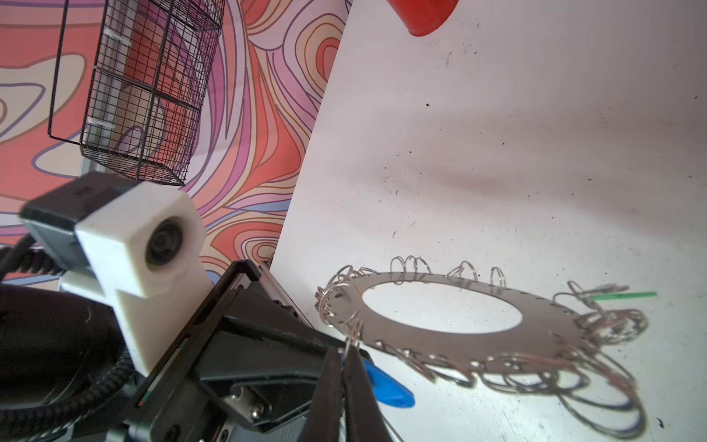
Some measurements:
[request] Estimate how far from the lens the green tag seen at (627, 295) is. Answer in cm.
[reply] 21.4
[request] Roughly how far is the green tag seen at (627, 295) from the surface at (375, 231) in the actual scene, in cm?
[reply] 29.0
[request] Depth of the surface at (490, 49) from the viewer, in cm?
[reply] 33.3
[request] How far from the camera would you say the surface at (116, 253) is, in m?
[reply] 0.080
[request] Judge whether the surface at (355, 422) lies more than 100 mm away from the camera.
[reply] no
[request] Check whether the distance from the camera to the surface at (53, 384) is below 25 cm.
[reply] yes
